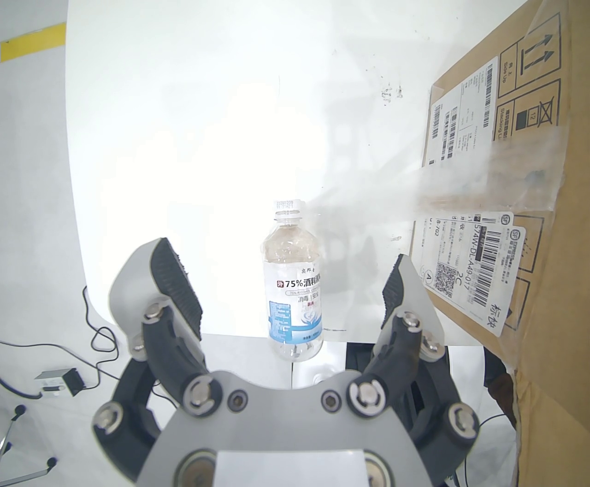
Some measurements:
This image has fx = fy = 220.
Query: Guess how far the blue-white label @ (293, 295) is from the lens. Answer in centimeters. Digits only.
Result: 21.6
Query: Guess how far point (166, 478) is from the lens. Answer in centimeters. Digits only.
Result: 4.4
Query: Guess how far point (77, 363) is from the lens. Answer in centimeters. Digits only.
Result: 105.8
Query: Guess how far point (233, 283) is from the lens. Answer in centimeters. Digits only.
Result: 29.9
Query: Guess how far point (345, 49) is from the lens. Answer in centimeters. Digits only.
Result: 23.4
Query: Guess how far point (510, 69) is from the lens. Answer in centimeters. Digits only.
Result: 12.4
